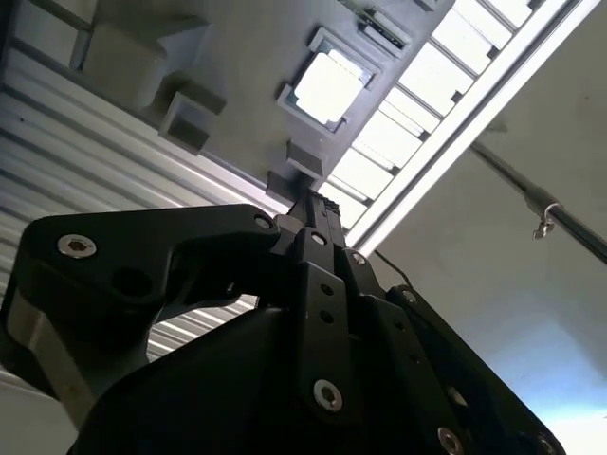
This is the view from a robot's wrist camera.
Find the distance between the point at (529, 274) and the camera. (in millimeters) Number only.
1517
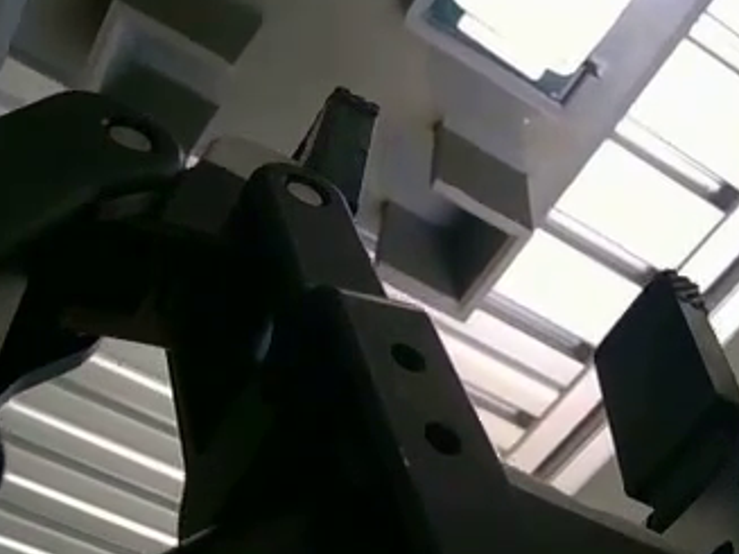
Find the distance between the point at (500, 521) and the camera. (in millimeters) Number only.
72
